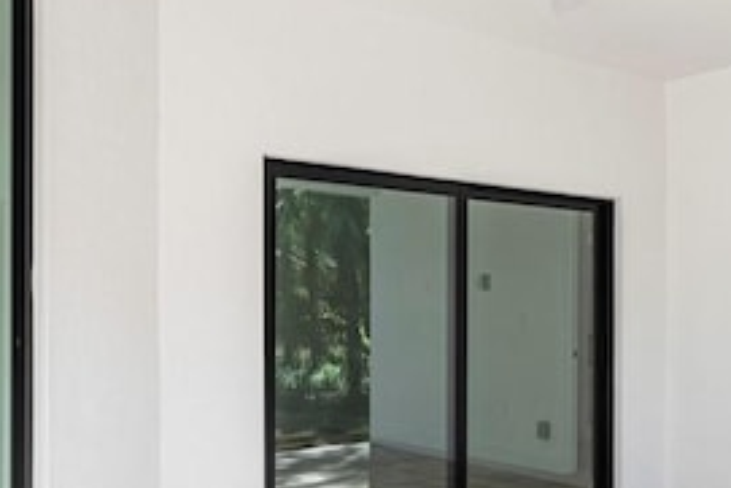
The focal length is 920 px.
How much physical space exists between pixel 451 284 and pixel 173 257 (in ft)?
4.66

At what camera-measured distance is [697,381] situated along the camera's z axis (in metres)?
5.26

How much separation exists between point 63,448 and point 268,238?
1.29 meters

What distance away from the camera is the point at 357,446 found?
4.58 meters

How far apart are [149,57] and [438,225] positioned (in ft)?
5.17

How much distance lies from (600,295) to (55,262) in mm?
3156

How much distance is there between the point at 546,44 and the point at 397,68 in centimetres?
92

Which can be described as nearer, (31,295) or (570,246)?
(31,295)

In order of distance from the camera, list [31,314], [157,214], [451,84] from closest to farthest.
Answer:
[31,314]
[157,214]
[451,84]

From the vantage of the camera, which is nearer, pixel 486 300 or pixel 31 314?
pixel 31 314

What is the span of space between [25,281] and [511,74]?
107 inches

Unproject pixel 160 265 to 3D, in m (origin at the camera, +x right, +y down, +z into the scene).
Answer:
(-0.80, 0.10, 4.00)

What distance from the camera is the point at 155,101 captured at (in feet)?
13.2

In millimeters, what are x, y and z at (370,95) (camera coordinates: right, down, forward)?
(46, -695, 4509)

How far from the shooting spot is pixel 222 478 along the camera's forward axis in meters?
4.07

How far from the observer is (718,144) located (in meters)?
5.21

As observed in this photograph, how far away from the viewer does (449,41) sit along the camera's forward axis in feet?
15.6

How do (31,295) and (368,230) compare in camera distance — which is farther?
(368,230)

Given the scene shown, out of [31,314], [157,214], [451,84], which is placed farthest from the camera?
[451,84]

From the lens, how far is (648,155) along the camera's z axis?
216 inches

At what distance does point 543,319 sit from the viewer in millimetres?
5274

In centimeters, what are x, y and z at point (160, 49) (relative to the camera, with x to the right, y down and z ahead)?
(-79, -77, 405)

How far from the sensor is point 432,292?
15.6ft
